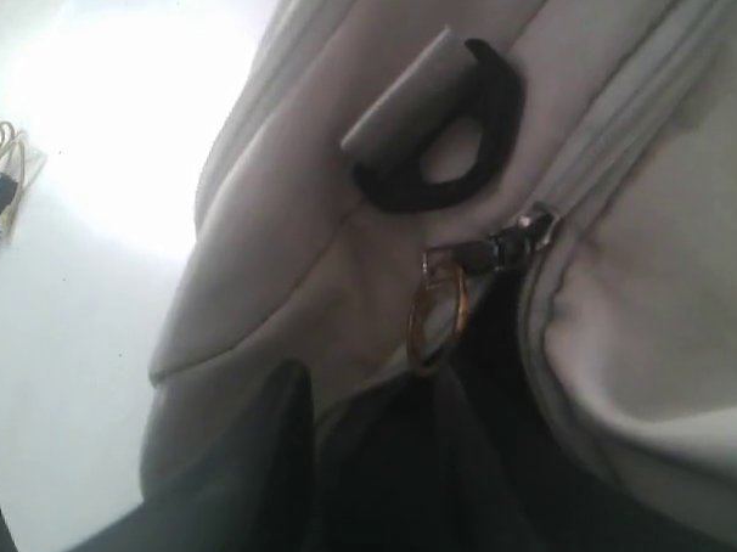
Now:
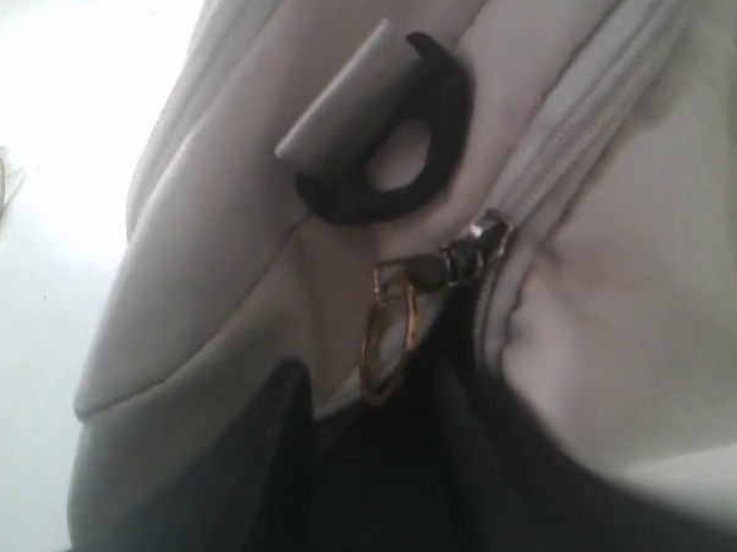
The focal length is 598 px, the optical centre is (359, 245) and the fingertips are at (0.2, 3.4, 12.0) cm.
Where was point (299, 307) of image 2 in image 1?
[351, 286]
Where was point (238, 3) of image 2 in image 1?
[317, 3]
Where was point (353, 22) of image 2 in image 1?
[416, 26]
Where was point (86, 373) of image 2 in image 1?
[164, 338]
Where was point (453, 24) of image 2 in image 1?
[507, 33]
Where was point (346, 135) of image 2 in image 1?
[402, 131]
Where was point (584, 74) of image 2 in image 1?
[628, 83]
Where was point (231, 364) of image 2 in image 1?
[291, 336]
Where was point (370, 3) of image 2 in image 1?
[436, 7]
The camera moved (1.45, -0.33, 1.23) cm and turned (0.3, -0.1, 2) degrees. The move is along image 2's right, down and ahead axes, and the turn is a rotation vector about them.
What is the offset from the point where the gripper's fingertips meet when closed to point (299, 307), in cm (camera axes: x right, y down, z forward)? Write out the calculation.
Same point in image 1: (351, 286)
Lens distortion: small
With the camera's turn undone = (351, 286) rotated by (-0.3, 0.1, -2) degrees = (354, 289)
Shift in x = 354 − 299 = 55 px
Pixels from centre = 354 − 359 = -5 px
Depth = (focal length × move right − pixels from centre × move ahead) / shift = (598 × 1.45 − (-5) × 1.23) / 55 = (867.1 − (-6.15)) / 55 = 873.25 / 55 = 15.9 cm
Right of the camera = (x − centre x) × depth / focal length = (299 − 359) × 15.9 / 598 = -1.6 cm
Down from the camera = (y − centre y) × depth / focal length = (307 − 245) × 15.9 / 598 = 1.6 cm
From the fingertips = (right, down, depth) − fingertips = (-1.6, 1.6, 15.9) − (0.2, 3.4, 12.0) = (-1.8, -1.8, 3.9) cm
Between the fingers? no
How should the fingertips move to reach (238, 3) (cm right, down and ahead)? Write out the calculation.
Same point in image 1: (317, 3)
Lens distortion: small
With the camera's turn undone = (317, 3) rotated by (-0.3, 0.1, -2) degrees = (310, 8)
Shift in x = 310 − 238 = 72 px
Pixels from centre = 310 − 359 = -49 px
Depth = (focal length × move right − pixels from centre × move ahead) / shift = (598 × 1.45 − (-49) × 1.23) / 72 = (867.1 − (-60.27)) / 72 = 927.37 / 72 = 12.9 cm
Right of the camera = (x − centre x) × depth / focal length = (238 − 359) × 12.9 / 598 = -2.6 cm
Down from the camera = (y − centre y) × depth / focal length = (3 − 245) × 12.9 / 598 = -5.2 cm
From the fingertips = (right, down, depth) − fingertips = (-2.6, -5.2, 12.9) − (0.2, 3.4, 12.0) = (-2.8, -8.6, 0.9) cm
Between the fingers? no
